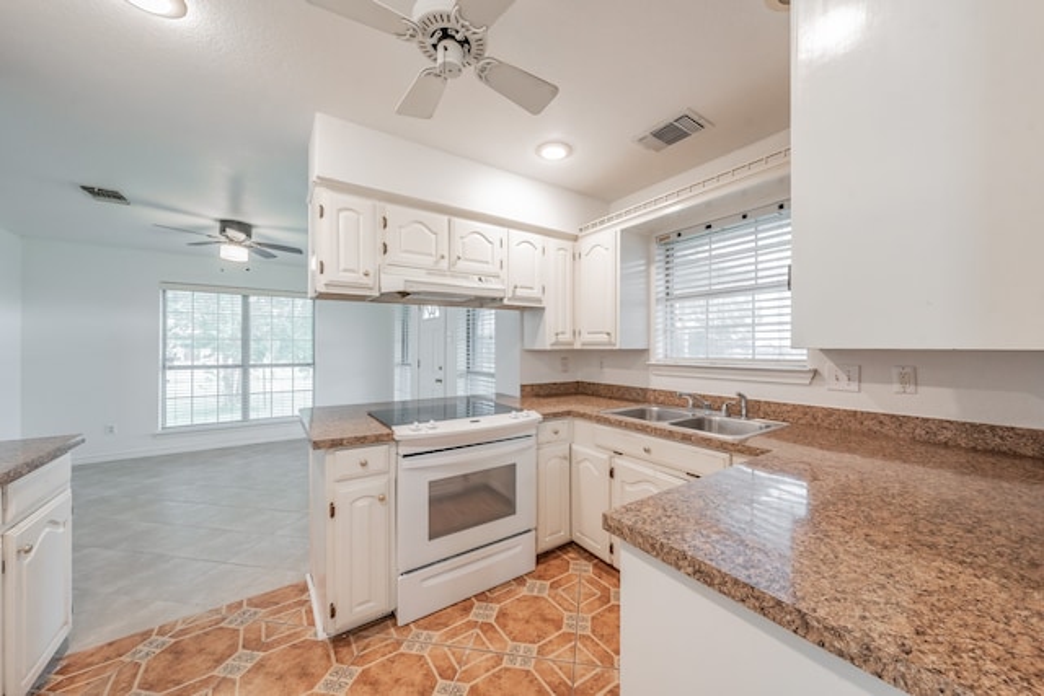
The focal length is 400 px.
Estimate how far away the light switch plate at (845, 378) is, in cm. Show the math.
Opposite edges: (826, 378), (860, 378)
Physical size ≈ 15.8 cm
Size in pixels = 860 − 826 = 34 px
Depth = focal length × physical size / size in pixels = 400 × 15.8 / 34 = 185.9 cm
